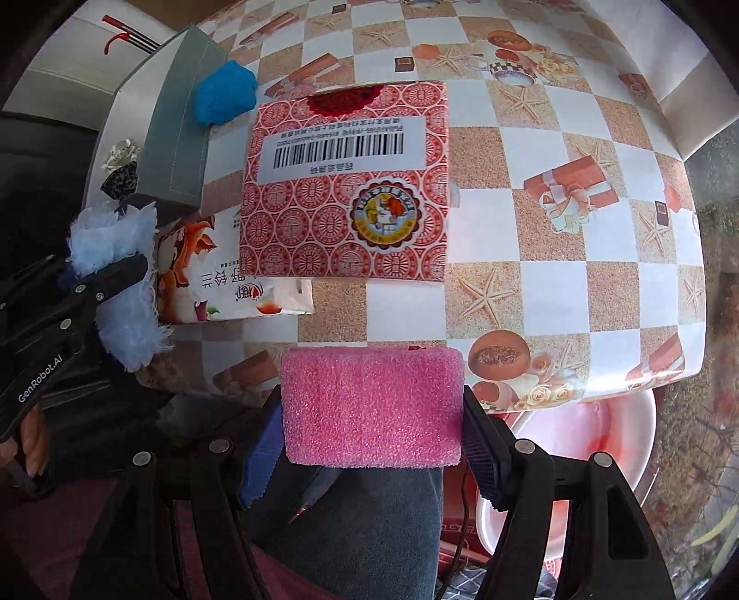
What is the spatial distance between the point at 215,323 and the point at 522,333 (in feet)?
0.997

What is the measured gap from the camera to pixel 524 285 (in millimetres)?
210

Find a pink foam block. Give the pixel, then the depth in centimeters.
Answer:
(372, 406), 9.8 centimeters

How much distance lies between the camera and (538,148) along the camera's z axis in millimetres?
192

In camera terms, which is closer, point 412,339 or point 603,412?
point 412,339

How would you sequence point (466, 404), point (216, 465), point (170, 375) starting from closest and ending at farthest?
point (216, 465)
point (466, 404)
point (170, 375)

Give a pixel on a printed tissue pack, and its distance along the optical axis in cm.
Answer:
(217, 277), 20.0 cm

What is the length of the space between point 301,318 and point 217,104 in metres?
0.271

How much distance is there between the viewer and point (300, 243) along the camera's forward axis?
0.303 ft

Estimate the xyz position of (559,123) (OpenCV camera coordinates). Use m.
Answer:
(0.179, -0.184, 0.182)

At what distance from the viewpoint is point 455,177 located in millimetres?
215

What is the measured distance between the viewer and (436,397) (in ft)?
0.321

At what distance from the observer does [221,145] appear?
26.6cm

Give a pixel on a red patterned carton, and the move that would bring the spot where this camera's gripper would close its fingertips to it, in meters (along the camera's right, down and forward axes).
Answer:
(347, 185), offset (-0.009, -0.078, -0.044)

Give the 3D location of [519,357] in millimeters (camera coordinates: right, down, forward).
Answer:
(120, 35, 209)

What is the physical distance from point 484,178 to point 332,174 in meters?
0.179

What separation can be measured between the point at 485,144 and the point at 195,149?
320 mm

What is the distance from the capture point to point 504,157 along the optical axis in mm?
202

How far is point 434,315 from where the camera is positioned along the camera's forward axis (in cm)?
22.7

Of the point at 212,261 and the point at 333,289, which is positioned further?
the point at 333,289
